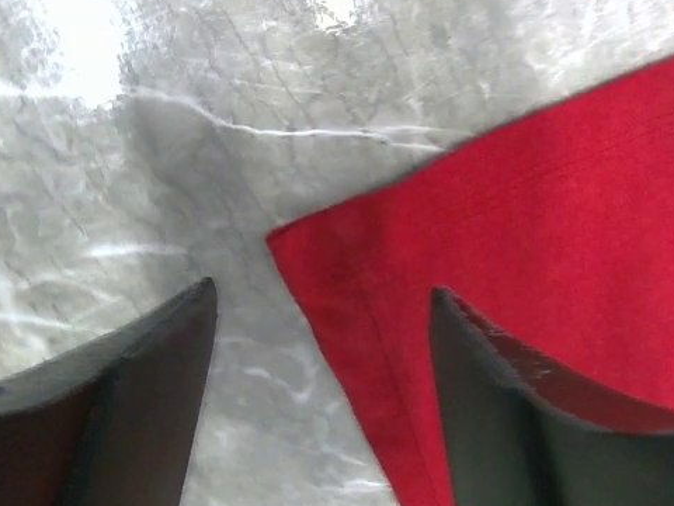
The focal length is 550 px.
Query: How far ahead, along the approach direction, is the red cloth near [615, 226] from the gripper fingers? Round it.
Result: 4 centimetres
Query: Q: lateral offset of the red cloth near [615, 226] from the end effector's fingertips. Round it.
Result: Right: 10 centimetres
